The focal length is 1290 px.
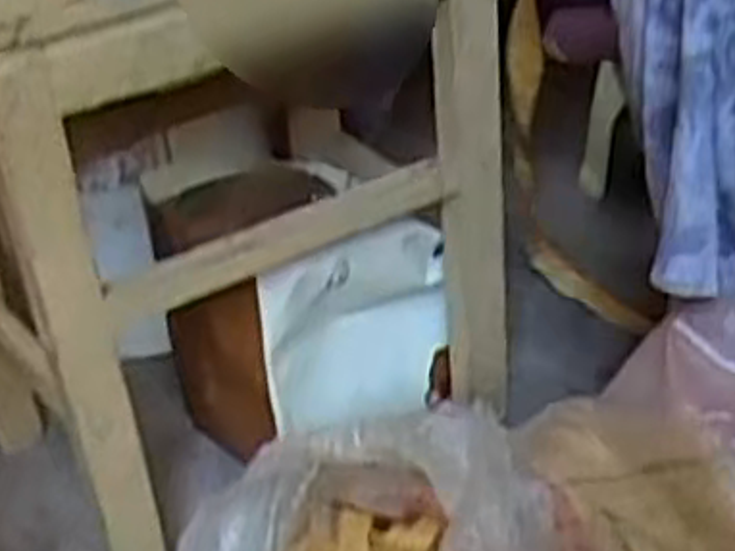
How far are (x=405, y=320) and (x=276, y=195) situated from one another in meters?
0.141

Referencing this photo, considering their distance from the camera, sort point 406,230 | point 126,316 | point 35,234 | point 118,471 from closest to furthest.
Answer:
point 35,234 < point 118,471 < point 406,230 < point 126,316

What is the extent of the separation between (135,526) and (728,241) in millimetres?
445

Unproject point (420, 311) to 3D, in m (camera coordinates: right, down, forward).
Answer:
(0.042, 0.028, 1.018)

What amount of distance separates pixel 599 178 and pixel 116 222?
0.532 meters

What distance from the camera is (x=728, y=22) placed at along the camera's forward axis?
75.3cm

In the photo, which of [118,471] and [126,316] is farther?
[126,316]

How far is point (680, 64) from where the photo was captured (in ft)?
2.523

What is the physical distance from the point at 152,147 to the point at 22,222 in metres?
0.292

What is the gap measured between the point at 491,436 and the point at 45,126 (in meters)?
0.323

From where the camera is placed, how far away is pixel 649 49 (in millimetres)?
796

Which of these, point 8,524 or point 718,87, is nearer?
point 718,87

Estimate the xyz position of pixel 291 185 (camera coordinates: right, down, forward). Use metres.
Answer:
(-0.060, -0.071, 1.026)

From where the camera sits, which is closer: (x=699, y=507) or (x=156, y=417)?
(x=699, y=507)

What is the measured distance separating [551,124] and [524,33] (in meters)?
0.353

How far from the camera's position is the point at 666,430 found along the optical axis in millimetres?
848

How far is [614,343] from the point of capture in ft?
3.741

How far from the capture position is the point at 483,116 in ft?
2.981

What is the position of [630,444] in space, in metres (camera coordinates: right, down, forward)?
(0.172, 0.110, 0.849)

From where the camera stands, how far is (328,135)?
3.526ft

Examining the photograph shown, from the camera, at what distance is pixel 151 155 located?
1038 mm

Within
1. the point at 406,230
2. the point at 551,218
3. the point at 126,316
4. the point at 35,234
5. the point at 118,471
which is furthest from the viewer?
the point at 551,218

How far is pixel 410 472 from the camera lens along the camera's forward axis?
2.727 feet
